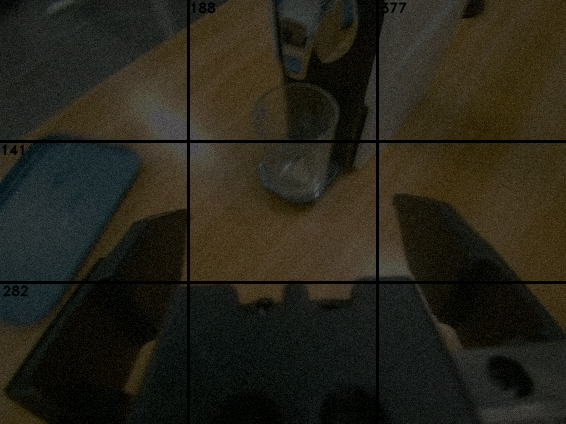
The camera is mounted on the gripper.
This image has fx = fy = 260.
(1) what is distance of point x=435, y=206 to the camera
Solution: Around 91 millimeters.
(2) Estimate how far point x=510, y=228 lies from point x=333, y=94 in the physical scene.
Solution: Around 243 millimeters.
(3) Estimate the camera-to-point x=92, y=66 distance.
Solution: Around 1643 millimeters.
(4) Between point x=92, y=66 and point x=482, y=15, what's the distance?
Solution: Around 2096 millimeters.
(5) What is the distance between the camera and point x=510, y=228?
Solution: Around 288 millimeters.
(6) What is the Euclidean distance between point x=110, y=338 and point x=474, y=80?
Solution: Around 516 millimeters.
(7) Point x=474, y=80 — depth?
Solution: Around 386 millimeters.
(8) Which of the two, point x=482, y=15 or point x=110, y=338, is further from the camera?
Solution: Point x=482, y=15.
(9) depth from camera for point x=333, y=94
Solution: Around 229 millimeters.
